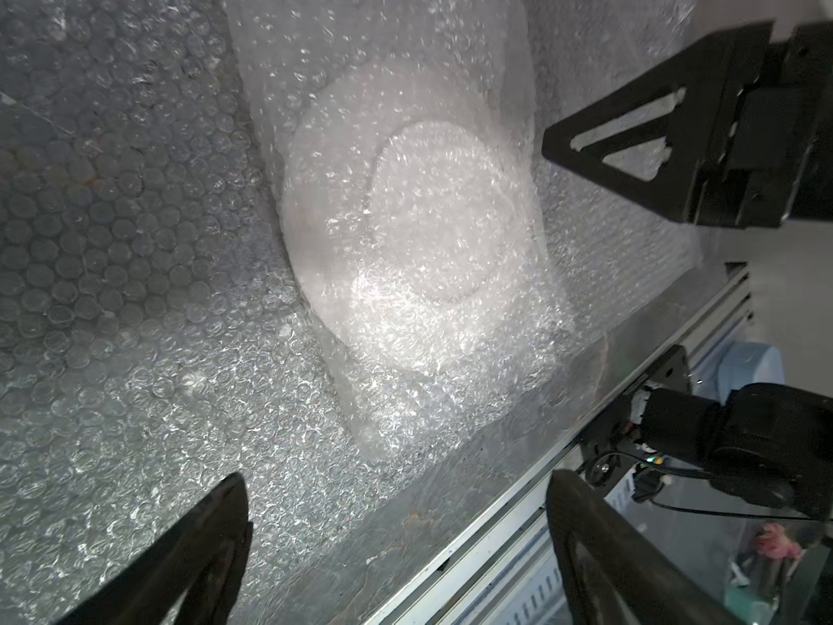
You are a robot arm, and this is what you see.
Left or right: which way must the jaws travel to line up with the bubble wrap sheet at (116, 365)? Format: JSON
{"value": "left"}

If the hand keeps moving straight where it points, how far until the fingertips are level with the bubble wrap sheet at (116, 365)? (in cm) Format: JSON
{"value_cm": 7.5}

